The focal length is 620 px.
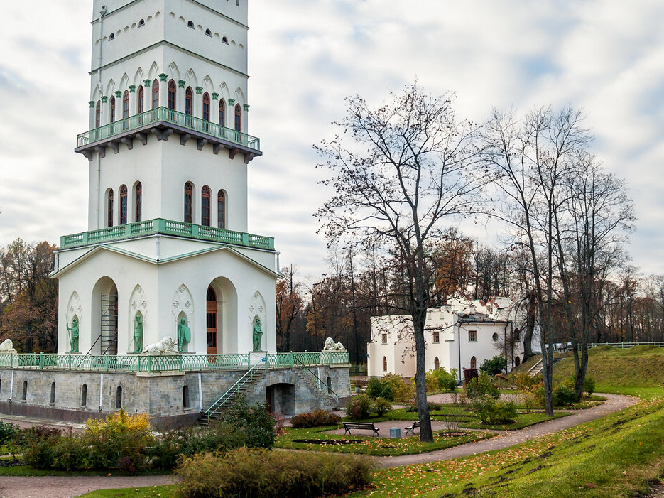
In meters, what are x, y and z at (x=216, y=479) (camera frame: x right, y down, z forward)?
(-2.24, 4.46, 12.08)

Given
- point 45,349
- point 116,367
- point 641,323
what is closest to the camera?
point 116,367

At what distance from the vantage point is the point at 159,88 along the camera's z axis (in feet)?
104

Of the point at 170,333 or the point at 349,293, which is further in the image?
the point at 170,333

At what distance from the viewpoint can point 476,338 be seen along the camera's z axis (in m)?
55.5

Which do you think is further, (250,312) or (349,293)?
(250,312)

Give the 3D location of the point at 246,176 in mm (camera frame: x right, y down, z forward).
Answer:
(-4889, -4117, 35212)

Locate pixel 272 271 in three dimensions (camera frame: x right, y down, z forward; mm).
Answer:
(-3196, 1209, 33247)

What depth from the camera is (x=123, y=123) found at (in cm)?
3262

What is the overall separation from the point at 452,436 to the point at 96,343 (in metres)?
18.8

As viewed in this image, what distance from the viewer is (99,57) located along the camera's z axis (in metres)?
35.0

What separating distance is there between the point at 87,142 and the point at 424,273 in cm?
2183

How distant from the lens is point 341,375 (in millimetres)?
32606

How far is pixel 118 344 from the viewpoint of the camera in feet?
96.2

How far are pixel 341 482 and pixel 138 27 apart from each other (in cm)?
2852

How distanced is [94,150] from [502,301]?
42.9m

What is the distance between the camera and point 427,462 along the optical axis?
16569mm

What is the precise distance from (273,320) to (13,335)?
91.1 feet

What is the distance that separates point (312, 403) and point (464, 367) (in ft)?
90.2

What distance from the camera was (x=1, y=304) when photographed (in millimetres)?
65820

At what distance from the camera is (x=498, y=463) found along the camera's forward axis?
14.9 m

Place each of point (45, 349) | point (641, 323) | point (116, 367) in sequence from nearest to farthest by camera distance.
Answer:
point (116, 367) < point (45, 349) < point (641, 323)

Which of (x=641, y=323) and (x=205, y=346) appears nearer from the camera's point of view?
(x=205, y=346)
